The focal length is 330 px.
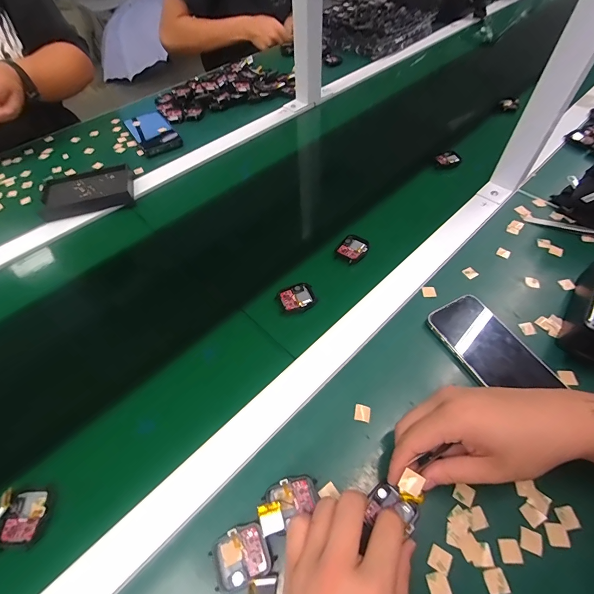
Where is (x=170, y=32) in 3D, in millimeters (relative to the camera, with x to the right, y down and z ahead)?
(-375, -786, 982)

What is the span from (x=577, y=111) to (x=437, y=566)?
87.9cm

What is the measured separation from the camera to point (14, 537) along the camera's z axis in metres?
0.275

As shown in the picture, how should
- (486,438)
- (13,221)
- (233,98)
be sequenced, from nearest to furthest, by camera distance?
(486,438), (13,221), (233,98)

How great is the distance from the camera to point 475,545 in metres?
0.268

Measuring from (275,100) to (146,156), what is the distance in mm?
315

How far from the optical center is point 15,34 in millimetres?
667

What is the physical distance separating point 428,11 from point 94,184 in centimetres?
109.1

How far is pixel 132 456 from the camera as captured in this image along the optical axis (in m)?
0.341

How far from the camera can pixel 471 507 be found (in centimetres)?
28.4

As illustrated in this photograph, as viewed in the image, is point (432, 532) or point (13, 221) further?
point (13, 221)

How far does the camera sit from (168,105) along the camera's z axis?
735 millimetres

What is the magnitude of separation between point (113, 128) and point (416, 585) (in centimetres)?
88.2

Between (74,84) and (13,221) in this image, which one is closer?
(13,221)

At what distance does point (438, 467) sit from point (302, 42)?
2.438ft

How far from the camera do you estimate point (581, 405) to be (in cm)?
25.1

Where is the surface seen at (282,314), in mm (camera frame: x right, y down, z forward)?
(-18, 22, 409)

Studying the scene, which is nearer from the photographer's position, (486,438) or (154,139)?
(486,438)

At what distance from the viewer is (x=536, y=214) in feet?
1.628

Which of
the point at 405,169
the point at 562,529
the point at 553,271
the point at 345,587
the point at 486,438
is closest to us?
the point at 345,587

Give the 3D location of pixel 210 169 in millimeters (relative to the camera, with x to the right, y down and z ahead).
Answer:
(-258, -382, 993)

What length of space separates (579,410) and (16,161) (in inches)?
35.98

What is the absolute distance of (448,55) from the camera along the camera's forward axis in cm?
115.7
